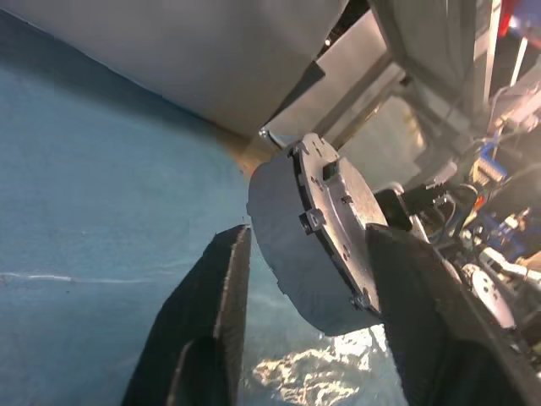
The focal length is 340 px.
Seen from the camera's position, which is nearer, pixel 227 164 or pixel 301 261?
pixel 301 261

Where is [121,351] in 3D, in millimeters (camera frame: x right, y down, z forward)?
(-93, 91, 204)

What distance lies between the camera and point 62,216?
9.94 inches

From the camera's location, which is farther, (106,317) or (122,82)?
(122,82)

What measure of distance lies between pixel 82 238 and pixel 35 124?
0.486 feet

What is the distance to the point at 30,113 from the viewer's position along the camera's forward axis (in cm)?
32.2

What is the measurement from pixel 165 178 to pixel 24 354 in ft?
0.88

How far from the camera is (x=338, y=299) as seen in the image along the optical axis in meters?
0.11

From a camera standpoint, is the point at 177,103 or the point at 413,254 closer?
the point at 413,254

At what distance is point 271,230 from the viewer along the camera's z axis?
12.2 cm

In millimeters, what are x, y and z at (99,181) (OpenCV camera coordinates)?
(-165, -23, 316)

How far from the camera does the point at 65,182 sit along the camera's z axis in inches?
11.17

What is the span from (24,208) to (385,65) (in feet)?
3.45

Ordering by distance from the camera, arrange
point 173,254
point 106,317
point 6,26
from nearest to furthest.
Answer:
point 106,317
point 173,254
point 6,26

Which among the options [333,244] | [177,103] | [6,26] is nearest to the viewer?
[333,244]

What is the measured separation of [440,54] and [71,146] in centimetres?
73.6

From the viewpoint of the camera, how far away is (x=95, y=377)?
0.18 m

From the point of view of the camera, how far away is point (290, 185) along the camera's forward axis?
0.13 meters

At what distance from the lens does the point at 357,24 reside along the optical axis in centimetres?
87.7

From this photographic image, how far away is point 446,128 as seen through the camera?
1041mm

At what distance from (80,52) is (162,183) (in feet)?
1.03

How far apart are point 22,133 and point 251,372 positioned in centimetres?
29.0

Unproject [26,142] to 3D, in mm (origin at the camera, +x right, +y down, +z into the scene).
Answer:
(-215, -55, 287)
